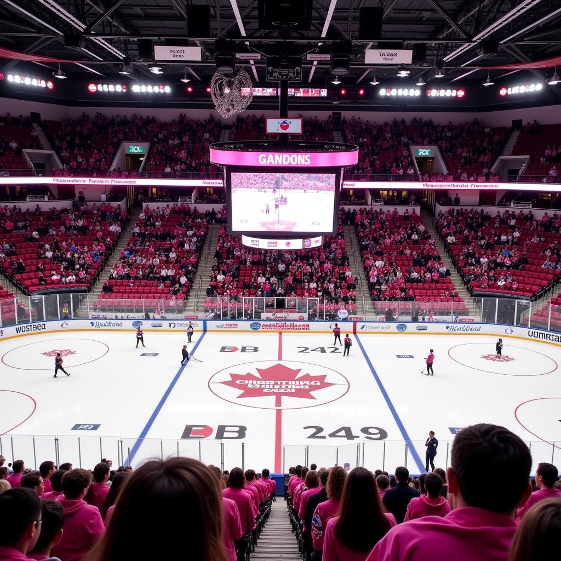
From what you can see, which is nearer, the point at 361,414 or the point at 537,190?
the point at 361,414

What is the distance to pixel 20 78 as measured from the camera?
30406 mm

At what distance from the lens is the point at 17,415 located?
50.9 ft

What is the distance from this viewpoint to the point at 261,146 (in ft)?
58.2

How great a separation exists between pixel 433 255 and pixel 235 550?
91.9 ft

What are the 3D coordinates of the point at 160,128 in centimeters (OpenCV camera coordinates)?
(-985, -1251, 3991)

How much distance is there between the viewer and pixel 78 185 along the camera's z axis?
1533 inches

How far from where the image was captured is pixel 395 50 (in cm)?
1567

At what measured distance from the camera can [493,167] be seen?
37.5 m

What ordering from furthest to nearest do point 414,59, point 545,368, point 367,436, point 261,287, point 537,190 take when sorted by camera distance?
point 537,190 > point 261,287 > point 545,368 > point 414,59 > point 367,436

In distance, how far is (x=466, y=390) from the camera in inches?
711

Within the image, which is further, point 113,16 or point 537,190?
point 537,190

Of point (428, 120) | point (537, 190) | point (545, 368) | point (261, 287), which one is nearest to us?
point (545, 368)

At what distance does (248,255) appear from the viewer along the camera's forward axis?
31.6m

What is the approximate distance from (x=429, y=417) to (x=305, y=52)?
12963mm

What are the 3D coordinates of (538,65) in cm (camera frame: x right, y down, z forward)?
(1277, -1063, 2397)

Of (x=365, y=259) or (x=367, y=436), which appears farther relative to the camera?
(x=365, y=259)

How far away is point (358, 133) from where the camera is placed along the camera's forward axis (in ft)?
130

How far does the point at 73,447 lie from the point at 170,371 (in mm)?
8771

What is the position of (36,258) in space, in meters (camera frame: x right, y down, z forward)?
(-15.06, -1.37, 29.98)

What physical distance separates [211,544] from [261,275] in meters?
28.3

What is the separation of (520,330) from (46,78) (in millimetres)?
34678

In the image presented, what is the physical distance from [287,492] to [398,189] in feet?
93.3
